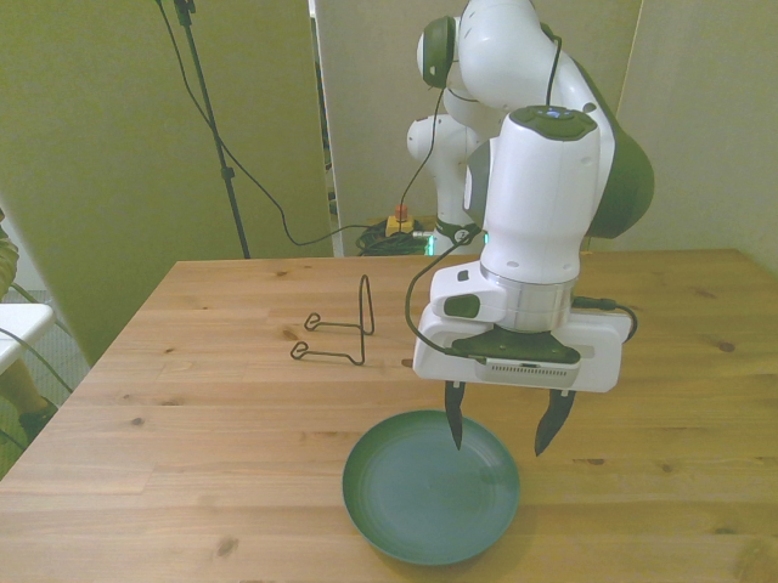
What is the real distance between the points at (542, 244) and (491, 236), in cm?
4.7
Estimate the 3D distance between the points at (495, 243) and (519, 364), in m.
0.128
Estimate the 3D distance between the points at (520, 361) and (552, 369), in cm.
3.1
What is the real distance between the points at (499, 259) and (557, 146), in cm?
10.1
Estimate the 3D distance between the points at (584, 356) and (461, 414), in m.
0.138
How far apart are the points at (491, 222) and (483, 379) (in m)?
0.160
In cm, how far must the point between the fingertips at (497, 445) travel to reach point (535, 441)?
4.1
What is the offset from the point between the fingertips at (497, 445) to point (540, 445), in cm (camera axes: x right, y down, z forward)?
4.1, -0.7, -2.1
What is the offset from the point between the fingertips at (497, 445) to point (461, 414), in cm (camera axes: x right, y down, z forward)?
-4.4, -4.1, -2.7
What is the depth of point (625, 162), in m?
0.437
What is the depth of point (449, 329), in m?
0.442
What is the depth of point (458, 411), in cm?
49.5
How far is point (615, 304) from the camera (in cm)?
43.2
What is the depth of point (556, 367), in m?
0.451
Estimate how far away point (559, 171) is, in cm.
35.0
